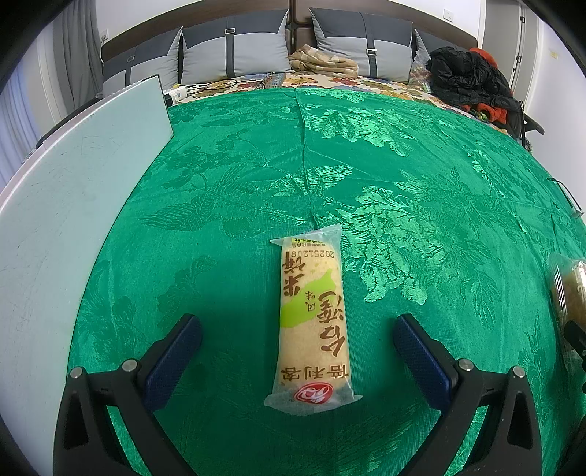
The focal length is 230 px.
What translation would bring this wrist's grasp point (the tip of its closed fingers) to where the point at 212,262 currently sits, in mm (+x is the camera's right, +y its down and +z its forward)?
(-52, -28, 3)

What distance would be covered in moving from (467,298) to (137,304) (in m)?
0.213

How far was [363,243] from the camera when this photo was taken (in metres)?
0.142

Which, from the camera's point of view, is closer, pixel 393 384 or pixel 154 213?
pixel 393 384

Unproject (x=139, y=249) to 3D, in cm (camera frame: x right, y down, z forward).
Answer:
(-11.8, -0.1, 14.0)

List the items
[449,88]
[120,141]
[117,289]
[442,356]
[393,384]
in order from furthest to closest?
[449,88], [120,141], [117,289], [393,384], [442,356]

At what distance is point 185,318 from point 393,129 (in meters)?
0.318

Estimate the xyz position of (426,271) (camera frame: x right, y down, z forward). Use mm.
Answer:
(85, 13, 128)

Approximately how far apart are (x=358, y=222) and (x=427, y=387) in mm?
115

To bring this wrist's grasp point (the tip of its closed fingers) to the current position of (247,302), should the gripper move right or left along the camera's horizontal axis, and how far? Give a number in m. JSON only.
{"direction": "left", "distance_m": 0.026}

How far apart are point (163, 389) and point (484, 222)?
0.851ft

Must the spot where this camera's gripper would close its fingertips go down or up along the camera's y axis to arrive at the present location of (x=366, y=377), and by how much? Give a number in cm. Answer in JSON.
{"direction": "down", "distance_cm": 2.7}

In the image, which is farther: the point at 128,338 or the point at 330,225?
the point at 330,225

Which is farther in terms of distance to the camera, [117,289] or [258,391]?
[117,289]

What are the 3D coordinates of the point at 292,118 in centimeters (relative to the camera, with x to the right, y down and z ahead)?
(-0.5, -17.7, 26.4)

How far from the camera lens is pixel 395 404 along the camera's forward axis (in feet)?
0.276

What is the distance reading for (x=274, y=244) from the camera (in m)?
0.141

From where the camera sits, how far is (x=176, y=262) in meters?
0.134

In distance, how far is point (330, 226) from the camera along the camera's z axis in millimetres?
137

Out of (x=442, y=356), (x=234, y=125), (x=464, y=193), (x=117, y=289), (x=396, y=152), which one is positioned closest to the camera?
(x=442, y=356)

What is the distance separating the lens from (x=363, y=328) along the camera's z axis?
109 mm

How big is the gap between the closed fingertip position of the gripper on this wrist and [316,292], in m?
0.032

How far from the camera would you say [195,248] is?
0.461 feet

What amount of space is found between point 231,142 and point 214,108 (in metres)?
0.166

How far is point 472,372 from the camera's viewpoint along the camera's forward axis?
53 millimetres

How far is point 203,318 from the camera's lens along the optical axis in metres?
0.113

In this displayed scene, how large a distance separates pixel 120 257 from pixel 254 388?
0.452ft
